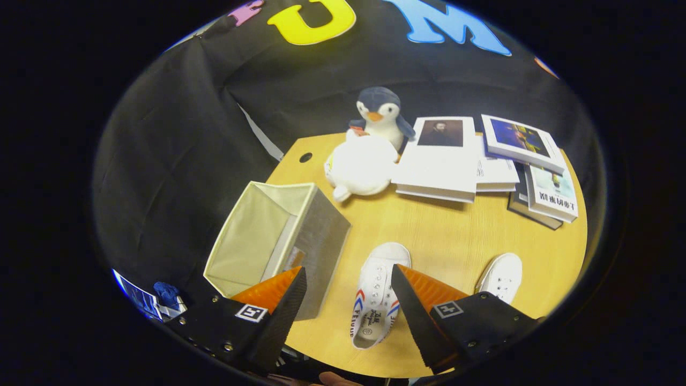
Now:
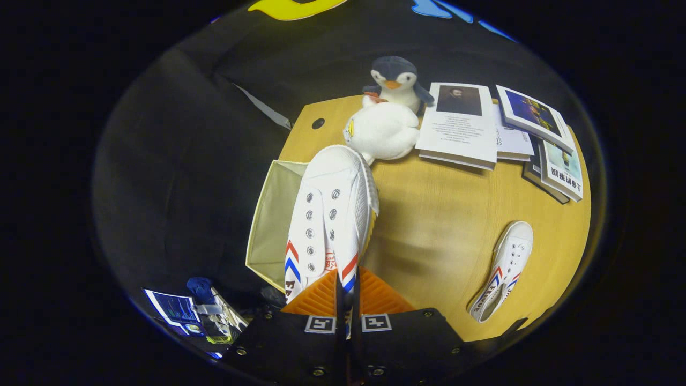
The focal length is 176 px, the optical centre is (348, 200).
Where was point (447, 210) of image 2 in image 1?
[423, 248]
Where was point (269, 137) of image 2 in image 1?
[259, 163]
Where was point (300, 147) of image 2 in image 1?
[284, 178]
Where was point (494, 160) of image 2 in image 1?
[474, 191]
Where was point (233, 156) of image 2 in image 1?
[222, 177]
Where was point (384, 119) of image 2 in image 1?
[364, 153]
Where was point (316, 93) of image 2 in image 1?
[309, 126]
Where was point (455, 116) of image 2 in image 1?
[436, 149]
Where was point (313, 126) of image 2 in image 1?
[300, 160]
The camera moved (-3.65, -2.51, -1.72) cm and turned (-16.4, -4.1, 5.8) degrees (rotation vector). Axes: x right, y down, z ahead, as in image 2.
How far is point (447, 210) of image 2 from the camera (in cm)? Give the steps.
Match in image 1: (423, 248)
Lens distortion: too large to triangulate
Depth by eye ≈ 33.6 cm
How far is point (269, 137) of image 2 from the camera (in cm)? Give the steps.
Match in image 1: (259, 163)
Lens distortion: too large to triangulate
Depth by eye ≈ 94.9 cm
